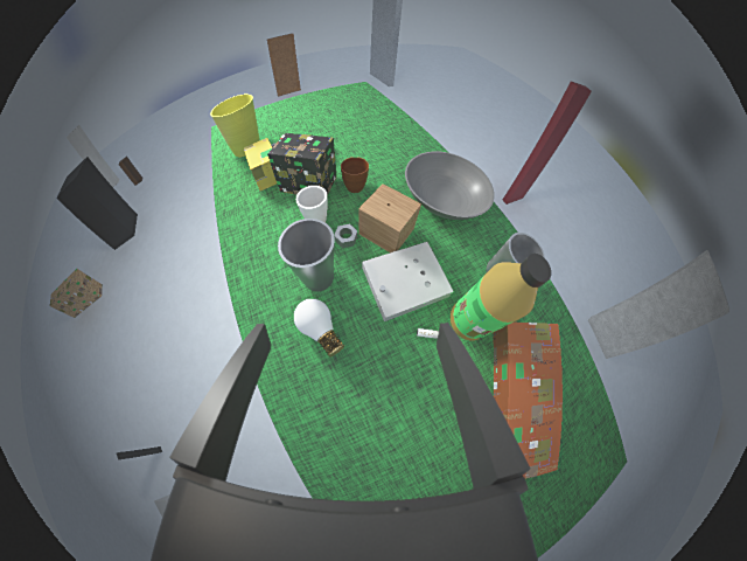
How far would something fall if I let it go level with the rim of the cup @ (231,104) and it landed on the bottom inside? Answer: 13 cm
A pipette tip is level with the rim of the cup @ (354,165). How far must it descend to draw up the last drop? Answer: 5 cm
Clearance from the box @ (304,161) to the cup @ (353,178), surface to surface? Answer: 2 cm
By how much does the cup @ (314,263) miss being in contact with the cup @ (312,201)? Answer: 5 cm
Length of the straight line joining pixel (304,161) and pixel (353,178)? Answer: 9 cm
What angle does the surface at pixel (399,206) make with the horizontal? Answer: 0 degrees
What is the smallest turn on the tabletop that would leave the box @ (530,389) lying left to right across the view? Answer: 85 degrees
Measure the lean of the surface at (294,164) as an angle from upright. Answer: 0 degrees
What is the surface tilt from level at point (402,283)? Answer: 0 degrees
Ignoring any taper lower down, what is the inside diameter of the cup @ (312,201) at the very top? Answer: 4 cm
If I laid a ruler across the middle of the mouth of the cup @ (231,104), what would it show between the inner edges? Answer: 9 cm
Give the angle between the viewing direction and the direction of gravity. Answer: 24 degrees
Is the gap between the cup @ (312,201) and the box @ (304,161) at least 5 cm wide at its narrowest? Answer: no
